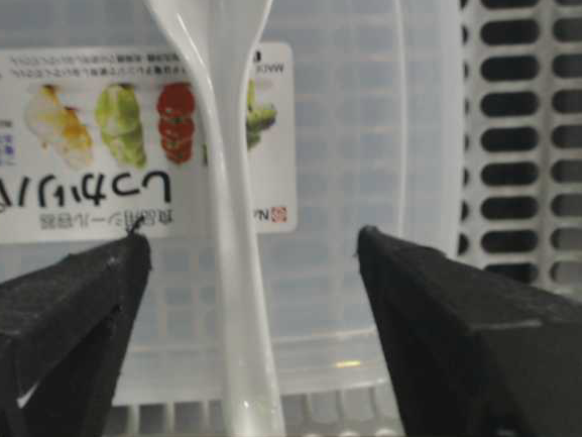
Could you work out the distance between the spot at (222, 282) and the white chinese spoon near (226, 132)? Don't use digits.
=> Four centimetres
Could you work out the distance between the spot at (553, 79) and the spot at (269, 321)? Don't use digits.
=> Sixteen centimetres
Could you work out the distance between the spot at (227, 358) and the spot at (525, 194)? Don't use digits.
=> Sixteen centimetres
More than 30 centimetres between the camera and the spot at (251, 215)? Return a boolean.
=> False
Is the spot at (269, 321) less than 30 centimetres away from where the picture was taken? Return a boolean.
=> True
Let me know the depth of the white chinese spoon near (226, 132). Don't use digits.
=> Eighteen centimetres
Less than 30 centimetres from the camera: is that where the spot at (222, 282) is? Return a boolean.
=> True
